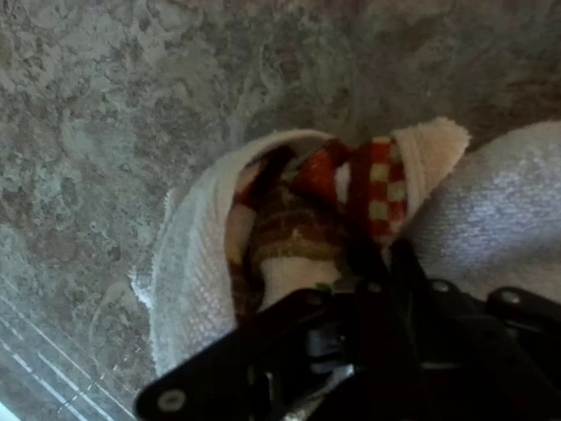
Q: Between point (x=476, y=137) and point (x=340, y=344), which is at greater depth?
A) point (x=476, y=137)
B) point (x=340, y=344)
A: A)
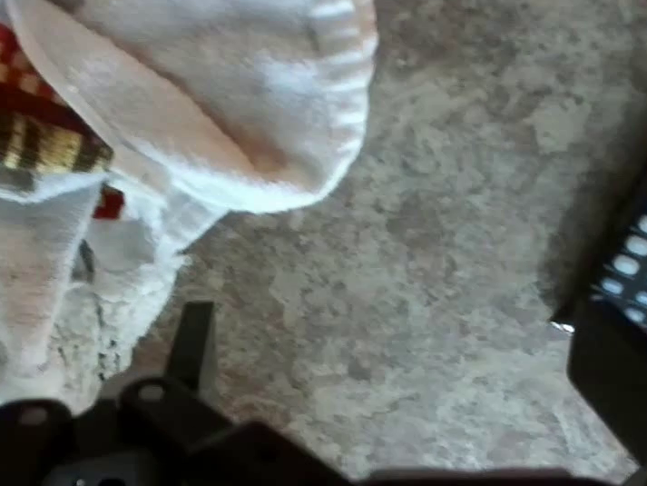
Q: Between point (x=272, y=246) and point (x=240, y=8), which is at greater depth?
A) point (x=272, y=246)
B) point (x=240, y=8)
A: A)
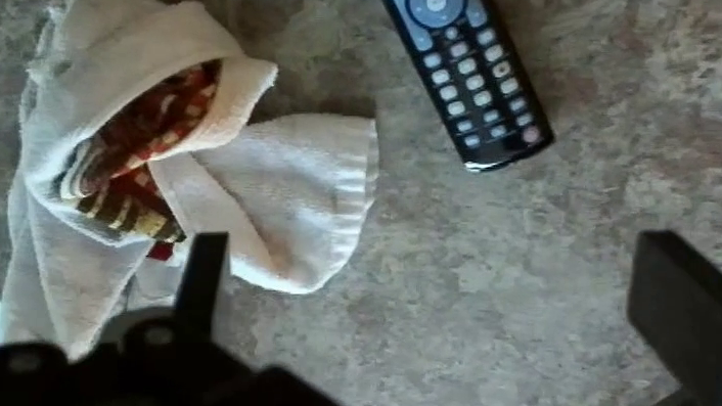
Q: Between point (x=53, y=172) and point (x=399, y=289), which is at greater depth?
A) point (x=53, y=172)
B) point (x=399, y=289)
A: B)
